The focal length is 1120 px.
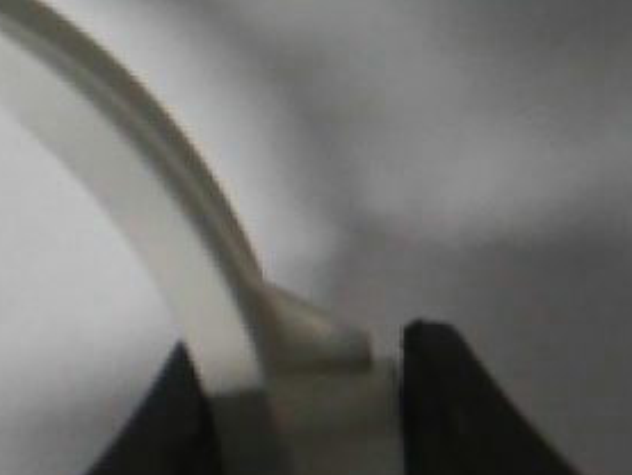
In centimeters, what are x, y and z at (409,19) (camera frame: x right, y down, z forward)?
(1.2, -2.8, 14.2)

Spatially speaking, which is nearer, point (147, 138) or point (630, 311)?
point (147, 138)

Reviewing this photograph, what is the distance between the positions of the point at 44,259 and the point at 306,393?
0.06 m

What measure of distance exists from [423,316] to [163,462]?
2.61 inches

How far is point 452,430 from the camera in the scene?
0.09 m

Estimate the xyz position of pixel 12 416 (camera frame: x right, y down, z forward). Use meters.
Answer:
(-0.041, 0.024, 0.157)

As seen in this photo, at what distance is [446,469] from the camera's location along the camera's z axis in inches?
3.51

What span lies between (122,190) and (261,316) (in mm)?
17

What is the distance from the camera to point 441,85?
14.4cm

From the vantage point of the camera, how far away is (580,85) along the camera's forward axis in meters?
0.14

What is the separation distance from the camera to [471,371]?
103mm

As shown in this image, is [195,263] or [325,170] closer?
[195,263]

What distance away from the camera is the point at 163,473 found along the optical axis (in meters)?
0.09

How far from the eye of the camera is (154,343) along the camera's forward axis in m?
0.15

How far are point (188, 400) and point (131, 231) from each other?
0.052 ft

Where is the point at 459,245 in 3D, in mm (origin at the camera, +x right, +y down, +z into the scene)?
(19, 1, 148)

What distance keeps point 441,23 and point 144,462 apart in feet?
0.24

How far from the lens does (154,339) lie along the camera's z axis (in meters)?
0.15

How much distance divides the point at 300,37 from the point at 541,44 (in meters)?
0.03

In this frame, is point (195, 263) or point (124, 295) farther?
point (124, 295)

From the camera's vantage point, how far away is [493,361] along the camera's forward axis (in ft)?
0.49
